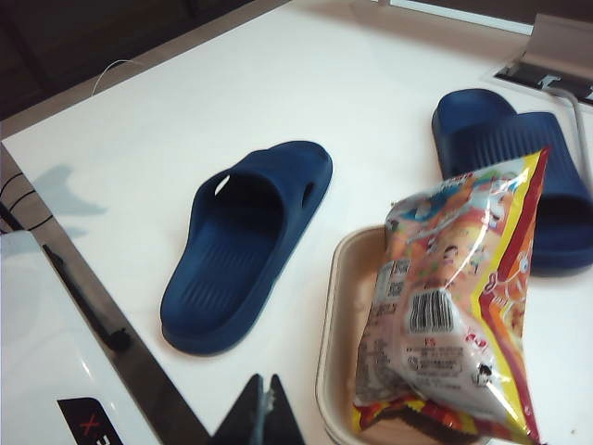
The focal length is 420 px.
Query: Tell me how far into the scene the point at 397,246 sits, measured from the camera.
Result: 31 cm
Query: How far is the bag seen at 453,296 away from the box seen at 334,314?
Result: 10 cm
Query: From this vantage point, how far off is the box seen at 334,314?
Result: 32 cm
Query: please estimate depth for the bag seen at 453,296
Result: 24 cm
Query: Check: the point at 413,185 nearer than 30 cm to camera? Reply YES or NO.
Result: NO
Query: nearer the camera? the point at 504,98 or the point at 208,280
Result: the point at 208,280
